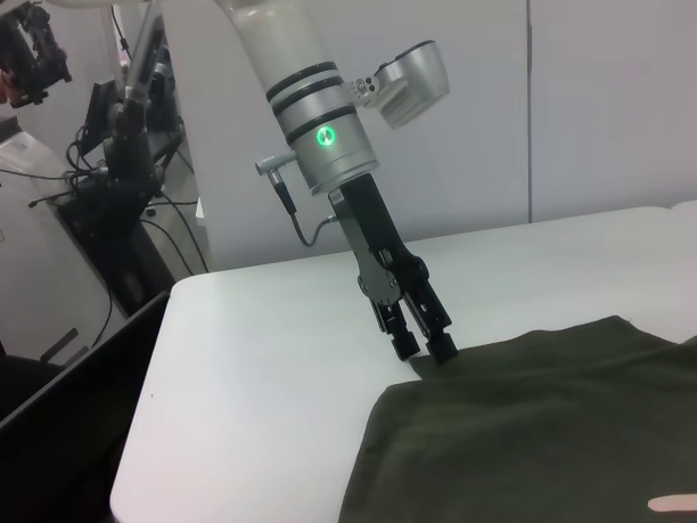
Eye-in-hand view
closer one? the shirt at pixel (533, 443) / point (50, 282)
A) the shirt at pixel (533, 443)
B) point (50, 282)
A
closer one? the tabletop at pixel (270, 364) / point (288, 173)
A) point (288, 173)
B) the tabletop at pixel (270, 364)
B
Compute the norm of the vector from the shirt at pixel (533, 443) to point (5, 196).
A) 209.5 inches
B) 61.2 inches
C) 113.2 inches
B
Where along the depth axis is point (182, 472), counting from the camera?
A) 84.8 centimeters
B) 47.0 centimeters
B
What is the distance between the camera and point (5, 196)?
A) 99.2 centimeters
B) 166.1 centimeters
B
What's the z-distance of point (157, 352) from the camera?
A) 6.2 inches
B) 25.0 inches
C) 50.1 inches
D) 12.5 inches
B
